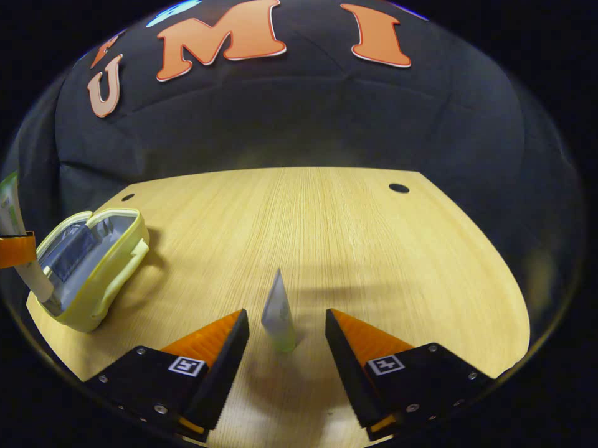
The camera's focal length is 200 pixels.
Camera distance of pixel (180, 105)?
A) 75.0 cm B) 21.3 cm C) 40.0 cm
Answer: C) 40.0 cm
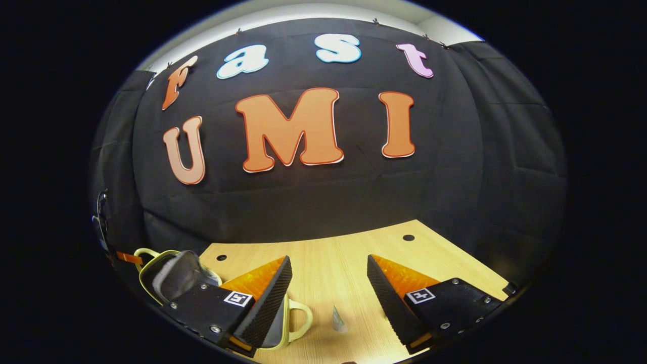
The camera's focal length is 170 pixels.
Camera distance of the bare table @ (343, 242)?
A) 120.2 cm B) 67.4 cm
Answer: B) 67.4 cm
